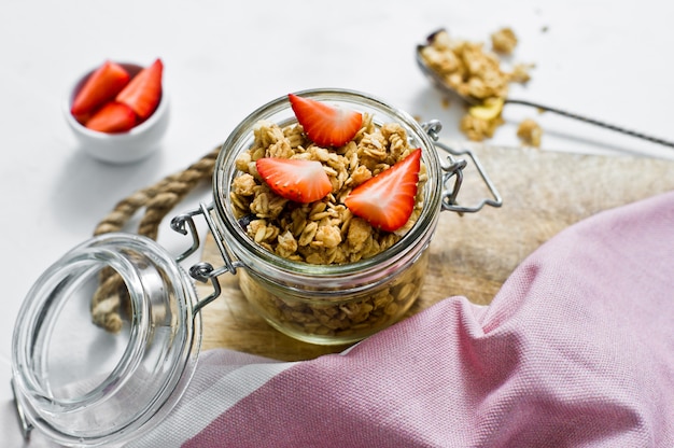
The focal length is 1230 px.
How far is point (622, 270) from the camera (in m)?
0.556
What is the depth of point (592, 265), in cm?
55.0
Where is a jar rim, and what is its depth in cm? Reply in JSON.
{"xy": [331, 269], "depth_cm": 46.9}
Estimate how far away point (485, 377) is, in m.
0.522
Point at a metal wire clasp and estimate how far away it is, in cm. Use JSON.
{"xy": [202, 267], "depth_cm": 50.2}
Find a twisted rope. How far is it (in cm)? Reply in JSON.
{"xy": [146, 226], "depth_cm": 58.2}
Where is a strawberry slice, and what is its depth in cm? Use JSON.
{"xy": [388, 194], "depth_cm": 47.2}
